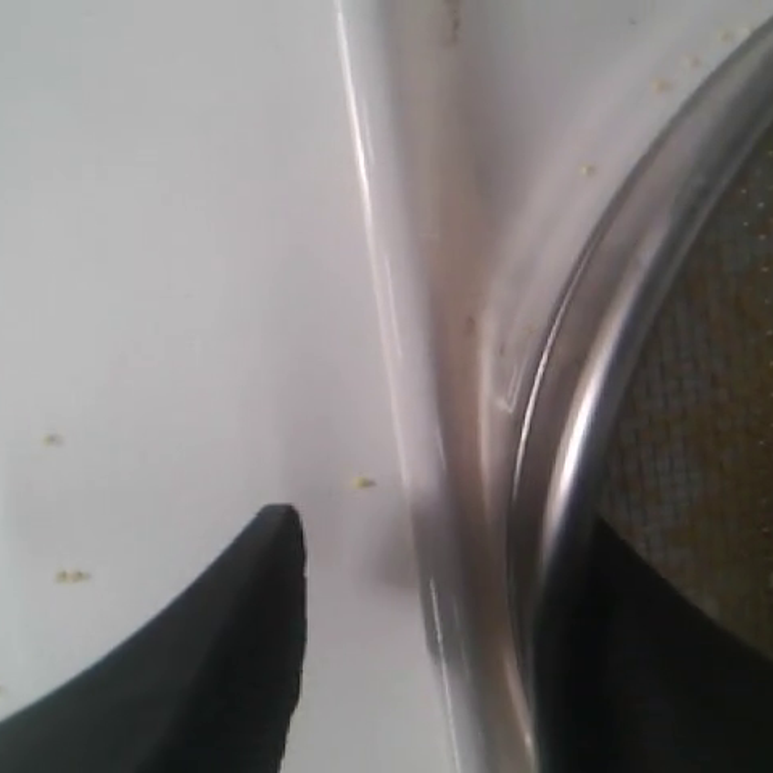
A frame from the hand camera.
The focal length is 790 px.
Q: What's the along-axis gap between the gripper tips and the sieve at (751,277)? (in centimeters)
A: 2.3
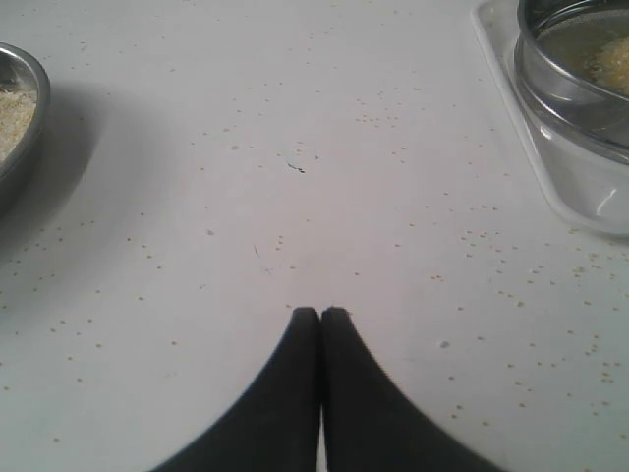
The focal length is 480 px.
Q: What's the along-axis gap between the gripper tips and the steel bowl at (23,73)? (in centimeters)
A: 27.6
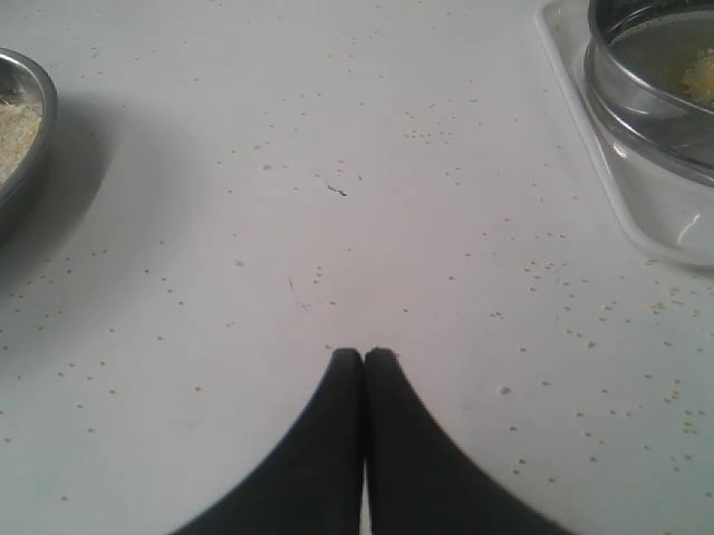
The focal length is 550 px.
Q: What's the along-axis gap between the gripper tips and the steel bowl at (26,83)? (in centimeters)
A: 27.7
